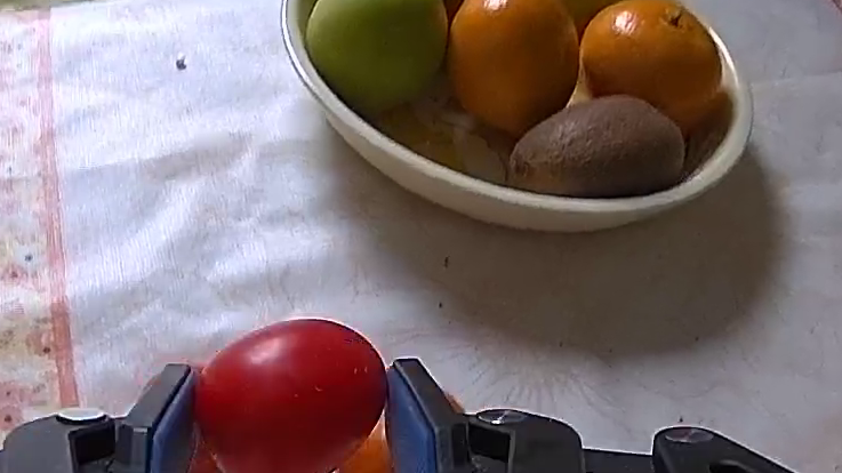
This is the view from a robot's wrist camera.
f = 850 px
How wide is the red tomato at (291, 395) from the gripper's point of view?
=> 33mm
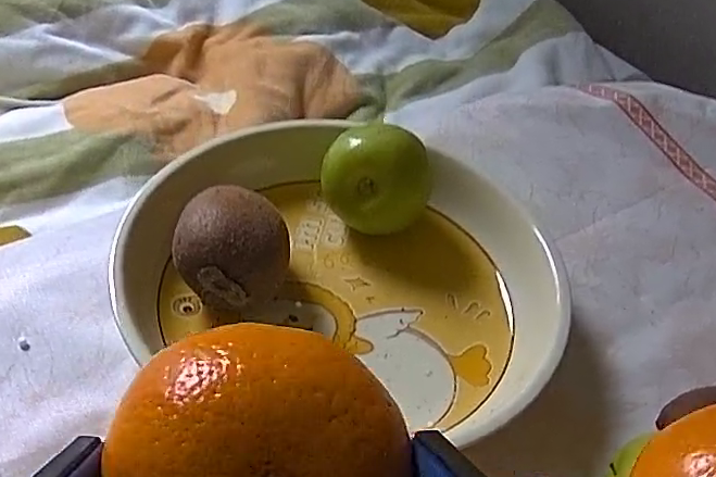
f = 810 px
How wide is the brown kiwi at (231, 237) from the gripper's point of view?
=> 50mm
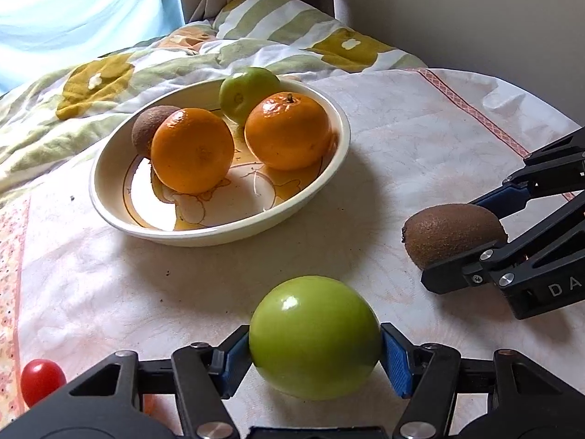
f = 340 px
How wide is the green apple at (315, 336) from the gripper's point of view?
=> 52mm
